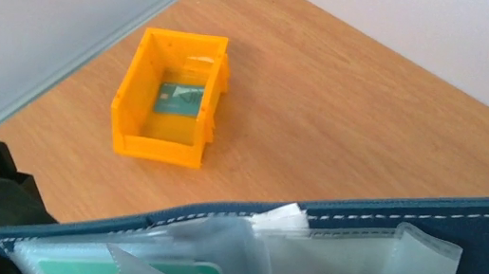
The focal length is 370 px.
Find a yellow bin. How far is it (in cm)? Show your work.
Pixel: (173, 84)
Edges: (157, 160), (181, 32)
Span in pixels = sqrt((181 - 157)^2 + (160 - 32)^2) = 130 px
True span ≈ 18.4 cm
Distance from the camera = focal length * true span / span in pixels = 370 * 18.4 / 130 = 52.4 cm
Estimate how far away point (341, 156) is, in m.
0.51
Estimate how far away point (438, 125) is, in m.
0.52
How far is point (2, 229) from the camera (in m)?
0.11
